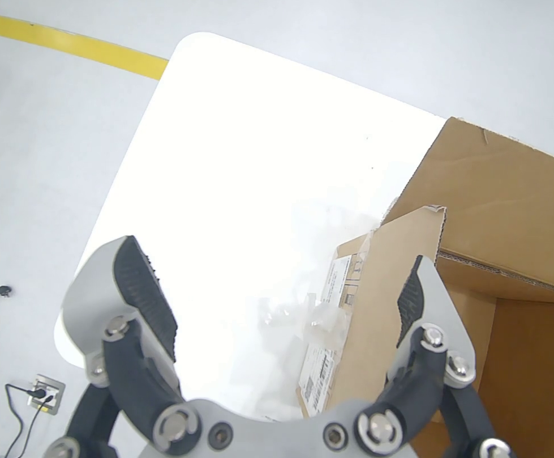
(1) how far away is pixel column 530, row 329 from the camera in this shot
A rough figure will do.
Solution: About 36 cm.
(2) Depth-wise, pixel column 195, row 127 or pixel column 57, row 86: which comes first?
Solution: Pixel column 195, row 127.
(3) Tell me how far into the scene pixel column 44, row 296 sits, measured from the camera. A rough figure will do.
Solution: About 97 cm.
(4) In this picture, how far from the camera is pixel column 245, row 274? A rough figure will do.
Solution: About 42 cm.
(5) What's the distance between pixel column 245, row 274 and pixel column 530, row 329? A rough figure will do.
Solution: About 43 cm.
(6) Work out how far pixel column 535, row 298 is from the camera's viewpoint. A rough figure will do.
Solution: About 35 cm.
